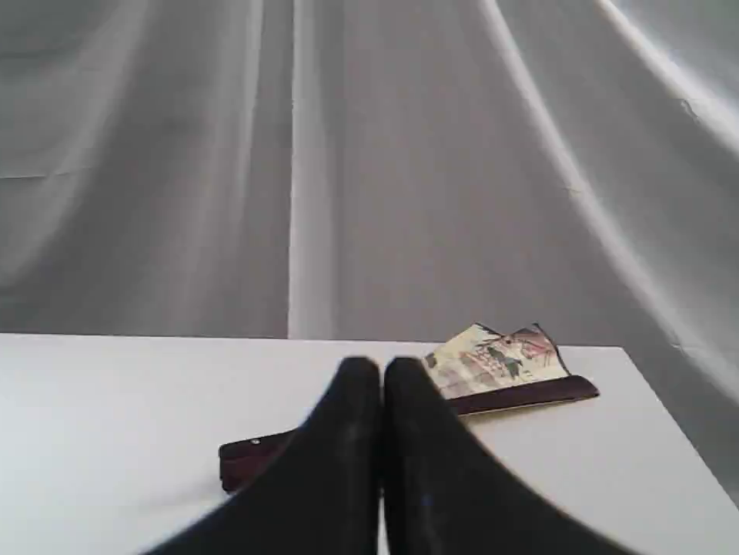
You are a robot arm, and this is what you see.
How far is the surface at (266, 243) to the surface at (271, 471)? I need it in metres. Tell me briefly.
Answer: 1.35 metres
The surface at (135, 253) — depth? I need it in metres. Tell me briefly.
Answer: 1.44 metres, roughly.
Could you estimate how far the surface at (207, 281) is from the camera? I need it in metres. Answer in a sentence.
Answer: I'd estimate 1.44 metres.
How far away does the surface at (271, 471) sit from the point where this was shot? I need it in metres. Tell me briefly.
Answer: Roughly 0.08 metres from the viewpoint.
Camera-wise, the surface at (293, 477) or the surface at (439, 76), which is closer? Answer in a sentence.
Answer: Pretty sure it's the surface at (293, 477).
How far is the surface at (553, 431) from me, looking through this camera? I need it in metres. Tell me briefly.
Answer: Approximately 0.56 metres.
